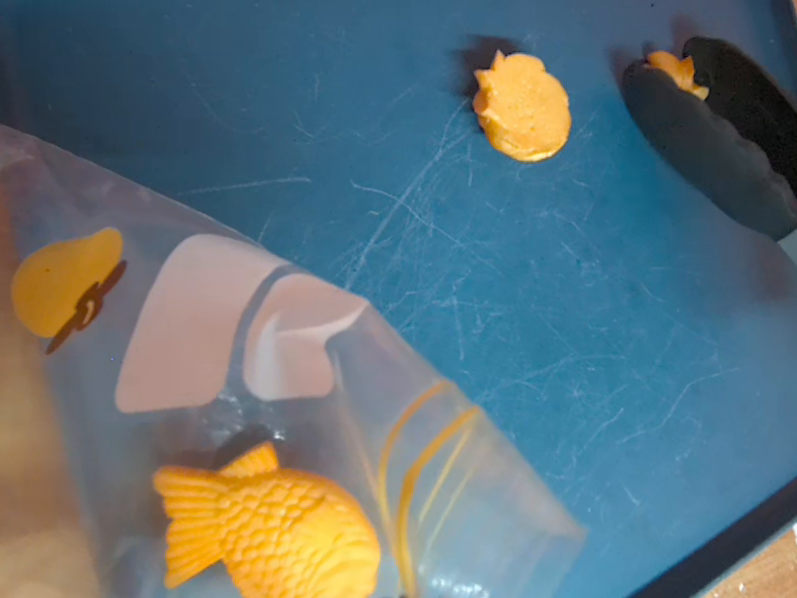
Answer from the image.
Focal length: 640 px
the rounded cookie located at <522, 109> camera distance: 24.1 cm
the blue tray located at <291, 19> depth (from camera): 21.9 cm
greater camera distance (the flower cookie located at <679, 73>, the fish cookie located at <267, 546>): the flower cookie
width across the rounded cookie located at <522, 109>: 4.0 cm
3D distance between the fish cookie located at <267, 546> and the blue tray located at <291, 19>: 15.8 cm
